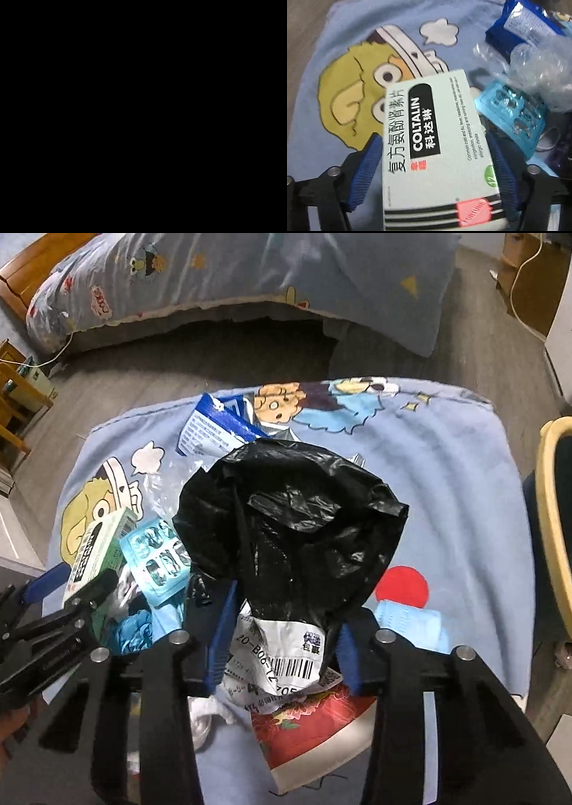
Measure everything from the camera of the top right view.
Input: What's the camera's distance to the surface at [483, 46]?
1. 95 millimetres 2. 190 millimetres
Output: 2. 190 millimetres
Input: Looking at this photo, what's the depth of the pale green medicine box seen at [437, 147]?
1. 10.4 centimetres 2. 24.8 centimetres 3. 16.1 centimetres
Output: 1. 10.4 centimetres
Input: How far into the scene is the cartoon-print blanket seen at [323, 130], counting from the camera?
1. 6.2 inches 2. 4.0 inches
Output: 1. 6.2 inches
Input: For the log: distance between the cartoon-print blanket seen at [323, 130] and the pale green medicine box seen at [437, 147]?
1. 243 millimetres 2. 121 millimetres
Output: 2. 121 millimetres
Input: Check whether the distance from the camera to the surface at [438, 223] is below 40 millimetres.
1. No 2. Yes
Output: 1. No
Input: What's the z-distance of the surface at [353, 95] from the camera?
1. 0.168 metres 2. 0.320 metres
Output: 1. 0.168 metres
